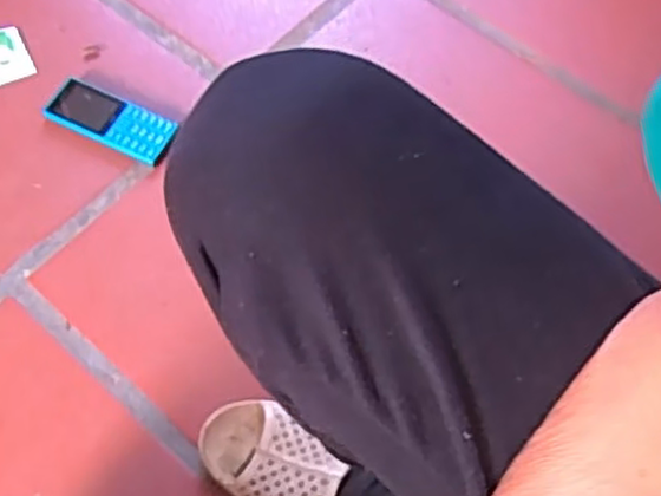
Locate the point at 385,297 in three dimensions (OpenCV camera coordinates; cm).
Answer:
(2.0, 1.8, 32.1)

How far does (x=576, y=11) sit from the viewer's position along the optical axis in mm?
945

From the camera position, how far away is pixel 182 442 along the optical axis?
673 millimetres

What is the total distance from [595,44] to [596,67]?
0.035m

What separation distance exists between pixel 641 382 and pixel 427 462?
0.291 ft

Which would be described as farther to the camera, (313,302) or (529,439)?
(529,439)

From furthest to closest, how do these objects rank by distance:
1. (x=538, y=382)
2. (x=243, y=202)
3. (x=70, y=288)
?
(x=70, y=288), (x=538, y=382), (x=243, y=202)

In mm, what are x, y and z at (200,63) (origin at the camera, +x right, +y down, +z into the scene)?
(-131, -186, 855)

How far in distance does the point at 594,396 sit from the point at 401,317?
8.7 centimetres

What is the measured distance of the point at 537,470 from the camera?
34.6 cm

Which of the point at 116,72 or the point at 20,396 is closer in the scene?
the point at 20,396

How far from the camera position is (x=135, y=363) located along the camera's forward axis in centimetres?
69.7

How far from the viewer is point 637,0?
3.125 ft

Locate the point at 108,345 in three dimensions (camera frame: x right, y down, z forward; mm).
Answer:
(-185, 81, 702)

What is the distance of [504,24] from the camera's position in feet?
3.055

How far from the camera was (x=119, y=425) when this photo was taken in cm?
67.1

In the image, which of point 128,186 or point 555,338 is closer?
point 555,338

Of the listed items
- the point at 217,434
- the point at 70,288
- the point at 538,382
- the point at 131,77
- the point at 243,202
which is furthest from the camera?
the point at 131,77

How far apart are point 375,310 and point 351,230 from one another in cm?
3.3

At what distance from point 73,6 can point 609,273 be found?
0.679 metres

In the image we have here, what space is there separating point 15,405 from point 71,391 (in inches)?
1.78

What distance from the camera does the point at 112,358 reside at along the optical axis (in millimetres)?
698

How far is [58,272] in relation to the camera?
730 mm
